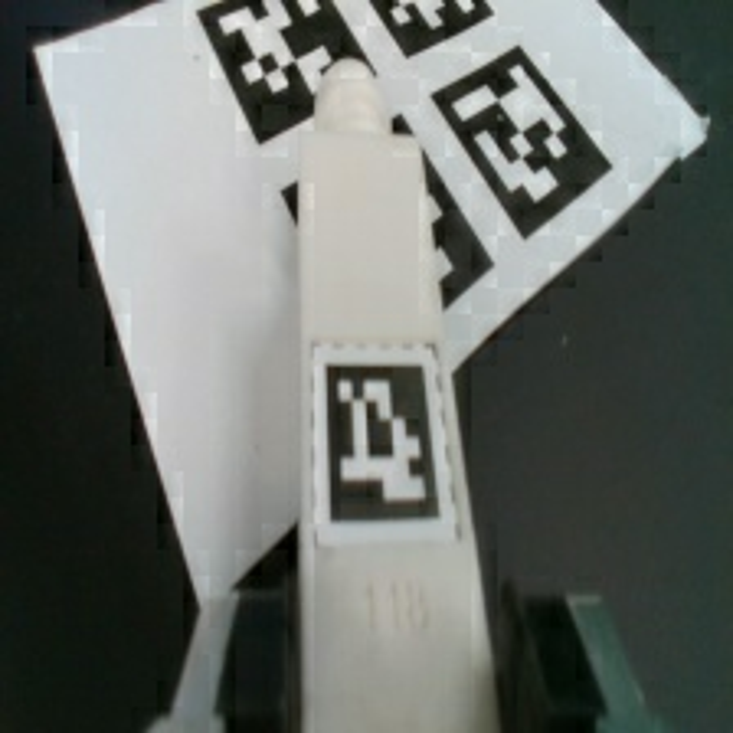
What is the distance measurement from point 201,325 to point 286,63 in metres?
0.075

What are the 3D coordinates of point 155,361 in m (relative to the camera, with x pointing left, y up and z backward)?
(0.056, 0.000, -0.133)

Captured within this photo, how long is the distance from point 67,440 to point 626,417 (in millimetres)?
146

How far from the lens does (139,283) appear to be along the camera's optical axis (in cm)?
14.2

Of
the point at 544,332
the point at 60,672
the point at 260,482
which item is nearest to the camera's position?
the point at 60,672

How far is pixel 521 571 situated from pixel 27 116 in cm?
16.5

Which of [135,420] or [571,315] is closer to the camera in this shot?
[135,420]

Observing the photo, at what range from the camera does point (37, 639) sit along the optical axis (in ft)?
0.346

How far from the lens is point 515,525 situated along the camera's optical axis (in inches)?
5.08

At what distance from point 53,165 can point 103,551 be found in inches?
3.12

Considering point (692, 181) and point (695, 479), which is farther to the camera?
point (692, 181)

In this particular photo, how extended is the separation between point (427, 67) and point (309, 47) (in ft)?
0.147

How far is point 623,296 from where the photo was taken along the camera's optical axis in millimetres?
164

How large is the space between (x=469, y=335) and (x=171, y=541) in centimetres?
8.5

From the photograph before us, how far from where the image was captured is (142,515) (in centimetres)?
11.8

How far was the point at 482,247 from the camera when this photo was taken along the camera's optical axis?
0.539ft

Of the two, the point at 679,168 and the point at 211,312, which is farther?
the point at 679,168

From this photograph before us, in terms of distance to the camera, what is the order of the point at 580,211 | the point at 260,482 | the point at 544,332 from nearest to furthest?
the point at 260,482 → the point at 544,332 → the point at 580,211

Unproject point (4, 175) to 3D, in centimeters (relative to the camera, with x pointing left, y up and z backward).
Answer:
(10.8, 3.1, -15.2)

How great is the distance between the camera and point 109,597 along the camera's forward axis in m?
0.110

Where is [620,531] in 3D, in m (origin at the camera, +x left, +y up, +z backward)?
(-0.063, -0.025, -0.132)

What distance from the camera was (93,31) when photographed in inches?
7.18

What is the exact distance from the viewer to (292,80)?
0.607 feet
